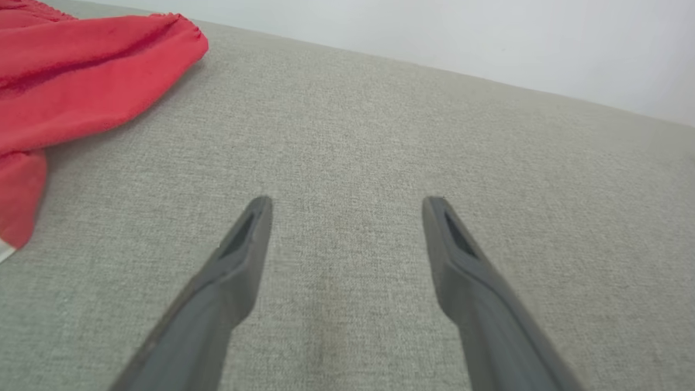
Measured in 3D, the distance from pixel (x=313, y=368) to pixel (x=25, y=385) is 10cm.
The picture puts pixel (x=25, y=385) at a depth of 13cm.
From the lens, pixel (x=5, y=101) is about 18cm away.
